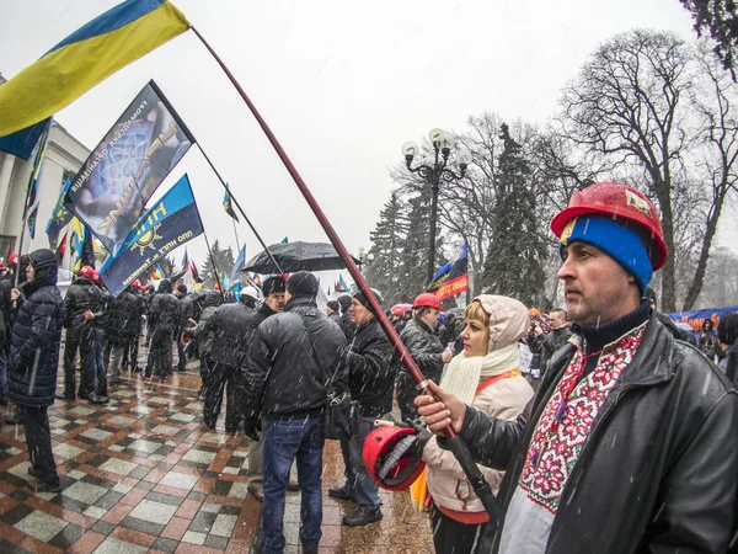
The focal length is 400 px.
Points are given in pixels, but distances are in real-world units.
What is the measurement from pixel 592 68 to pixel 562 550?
23.9 metres

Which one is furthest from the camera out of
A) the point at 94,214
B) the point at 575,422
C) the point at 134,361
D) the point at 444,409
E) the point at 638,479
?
the point at 134,361

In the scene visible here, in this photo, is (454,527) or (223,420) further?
(223,420)

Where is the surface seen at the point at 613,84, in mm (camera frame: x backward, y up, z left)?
(-19078, 9078, -11515)

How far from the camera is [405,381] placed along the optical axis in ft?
16.9

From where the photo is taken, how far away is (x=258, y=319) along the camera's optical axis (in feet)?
15.9

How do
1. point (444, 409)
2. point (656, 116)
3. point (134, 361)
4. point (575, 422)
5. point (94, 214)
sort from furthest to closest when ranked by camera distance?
point (656, 116), point (134, 361), point (94, 214), point (444, 409), point (575, 422)

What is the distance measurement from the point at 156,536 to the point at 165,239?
398 cm

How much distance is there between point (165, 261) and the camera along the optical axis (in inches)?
683

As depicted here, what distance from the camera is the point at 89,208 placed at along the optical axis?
4.79 m

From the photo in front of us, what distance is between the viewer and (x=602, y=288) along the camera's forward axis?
130 cm

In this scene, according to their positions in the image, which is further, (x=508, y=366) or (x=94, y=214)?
(x=94, y=214)

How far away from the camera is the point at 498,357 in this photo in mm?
2314

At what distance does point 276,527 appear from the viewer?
9.59ft

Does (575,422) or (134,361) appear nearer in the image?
(575,422)

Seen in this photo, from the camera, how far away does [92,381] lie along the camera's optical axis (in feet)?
21.7

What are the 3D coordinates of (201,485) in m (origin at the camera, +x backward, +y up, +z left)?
(-4.22, -2.18, 1.75)

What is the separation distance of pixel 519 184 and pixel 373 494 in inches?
1036

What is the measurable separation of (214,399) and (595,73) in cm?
2224

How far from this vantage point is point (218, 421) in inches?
257

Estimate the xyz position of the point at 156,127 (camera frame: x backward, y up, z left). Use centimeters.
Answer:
(-492, 182, 258)

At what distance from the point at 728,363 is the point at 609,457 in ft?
17.1

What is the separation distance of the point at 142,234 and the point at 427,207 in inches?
1208
